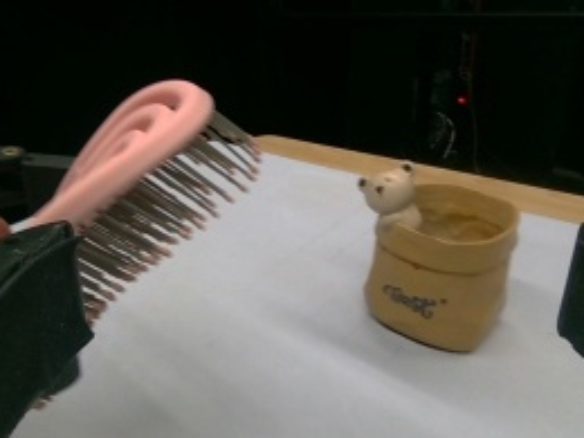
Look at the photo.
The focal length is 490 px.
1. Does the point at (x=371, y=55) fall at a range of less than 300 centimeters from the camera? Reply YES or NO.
YES.
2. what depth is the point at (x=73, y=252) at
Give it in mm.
Its depth is about 81 millimeters.
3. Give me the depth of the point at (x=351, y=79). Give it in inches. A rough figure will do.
57 inches from the camera.
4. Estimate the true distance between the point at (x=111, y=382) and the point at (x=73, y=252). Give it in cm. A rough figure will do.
They're about 23 centimeters apart.
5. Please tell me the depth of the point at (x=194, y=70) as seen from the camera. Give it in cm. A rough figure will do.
Its depth is about 144 centimeters.
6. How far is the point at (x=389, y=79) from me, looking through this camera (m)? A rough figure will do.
It's about 1.57 meters away.
